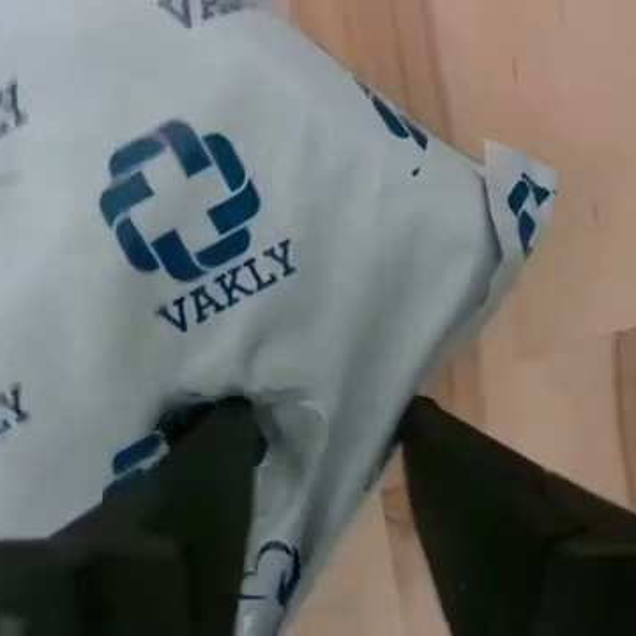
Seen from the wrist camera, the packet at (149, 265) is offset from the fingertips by 2.9 centimetres left.
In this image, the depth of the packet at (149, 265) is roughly 8.4 centimetres.
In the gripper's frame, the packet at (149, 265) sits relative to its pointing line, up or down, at 3.5 centimetres up.
